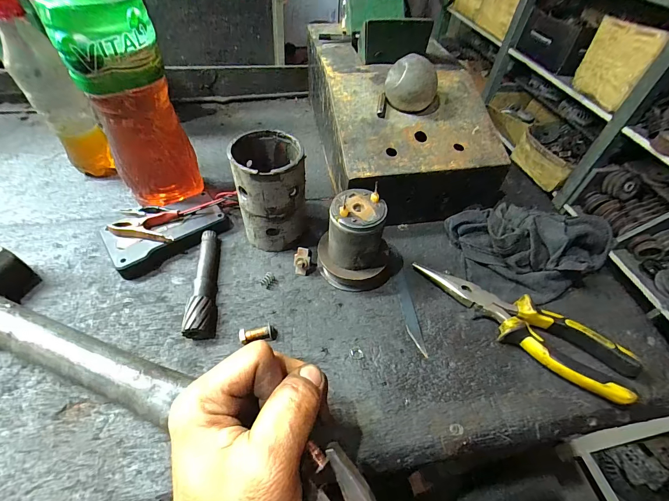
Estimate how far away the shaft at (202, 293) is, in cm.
31.9
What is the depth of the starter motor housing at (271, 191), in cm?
33.6
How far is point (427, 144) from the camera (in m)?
0.36
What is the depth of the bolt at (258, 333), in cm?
29.0
